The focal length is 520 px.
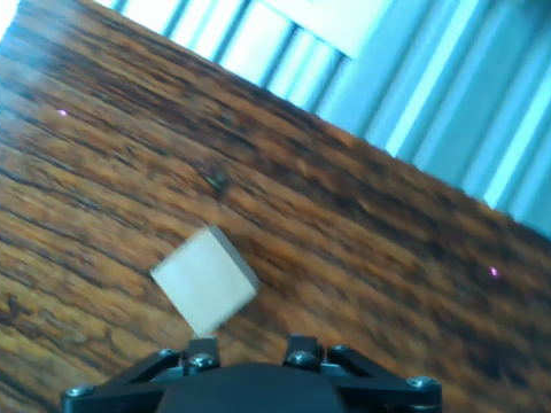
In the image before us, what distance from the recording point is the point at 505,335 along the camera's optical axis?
383 mm

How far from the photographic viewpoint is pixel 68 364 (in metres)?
0.371

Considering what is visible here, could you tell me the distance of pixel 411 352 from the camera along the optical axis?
380 millimetres

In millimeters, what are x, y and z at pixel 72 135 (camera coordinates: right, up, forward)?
(-147, 51, 373)

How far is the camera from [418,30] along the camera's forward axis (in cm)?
38.5

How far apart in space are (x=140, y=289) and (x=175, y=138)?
0.370 feet

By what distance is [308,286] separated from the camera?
1.242ft

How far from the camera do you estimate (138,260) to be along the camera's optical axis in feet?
1.227

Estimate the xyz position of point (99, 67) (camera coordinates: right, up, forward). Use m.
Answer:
(-0.128, 0.101, 0.374)

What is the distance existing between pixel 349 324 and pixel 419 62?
19.9 cm

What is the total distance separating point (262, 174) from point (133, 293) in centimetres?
12.7

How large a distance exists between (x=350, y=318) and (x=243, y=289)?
0.306 feet

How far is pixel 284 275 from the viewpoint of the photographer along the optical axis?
1.240 ft

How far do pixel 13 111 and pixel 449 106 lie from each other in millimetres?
318

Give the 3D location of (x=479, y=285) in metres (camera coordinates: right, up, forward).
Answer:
(0.148, -0.057, 0.383)

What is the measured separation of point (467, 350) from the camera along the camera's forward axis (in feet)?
1.253

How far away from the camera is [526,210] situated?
1.268ft

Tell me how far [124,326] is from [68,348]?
0.140 ft
